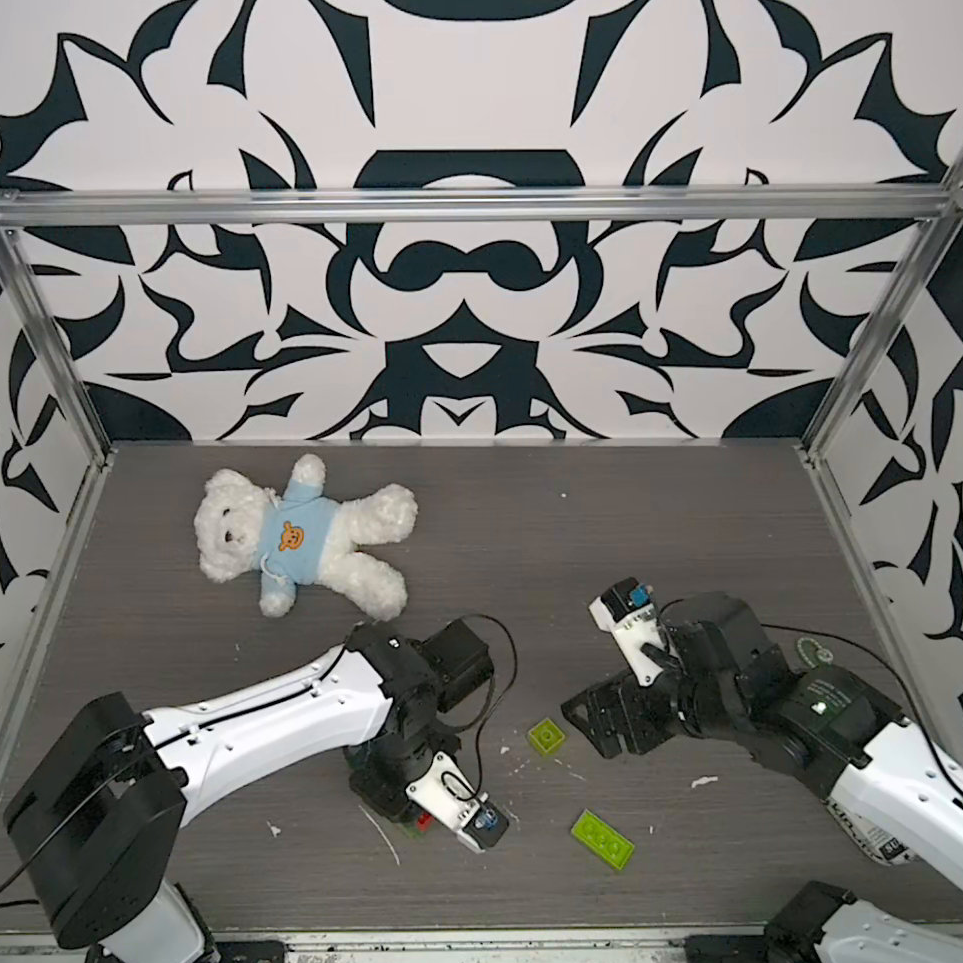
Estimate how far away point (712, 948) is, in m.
0.771
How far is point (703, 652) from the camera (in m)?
0.593
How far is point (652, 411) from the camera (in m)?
1.243
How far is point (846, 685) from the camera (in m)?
0.543
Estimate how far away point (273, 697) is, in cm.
52.1
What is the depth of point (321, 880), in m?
0.818
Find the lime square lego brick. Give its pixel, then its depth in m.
(546, 736), 0.902 m
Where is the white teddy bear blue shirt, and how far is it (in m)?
(288, 538), 1.010 m
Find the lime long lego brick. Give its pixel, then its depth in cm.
(598, 836), 84.2 cm
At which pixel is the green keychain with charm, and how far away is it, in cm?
(811, 653), 99.8 cm
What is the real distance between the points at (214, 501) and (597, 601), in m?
0.561
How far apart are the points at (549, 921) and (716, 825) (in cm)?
22.6
